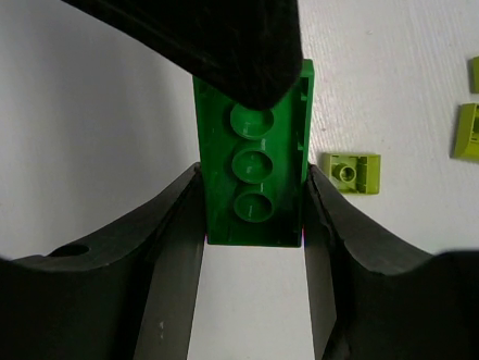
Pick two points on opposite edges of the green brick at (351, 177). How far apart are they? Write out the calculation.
Real span ~ 3.1 cm
Edge pixels: (351, 153), (351, 193)
Span in the image = 193 - 153 = 40 px
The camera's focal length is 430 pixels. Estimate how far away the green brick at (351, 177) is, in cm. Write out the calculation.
Distance = focal length * real span / span in the image = 430 * 3.1 / 40 = 33.3 cm
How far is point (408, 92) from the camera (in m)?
0.36
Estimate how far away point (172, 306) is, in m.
0.09
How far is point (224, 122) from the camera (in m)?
0.12
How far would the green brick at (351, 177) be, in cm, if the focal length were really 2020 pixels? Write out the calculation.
Distance = focal length * real span / span in the image = 2020 * 3.1 / 40 = 156.6 cm
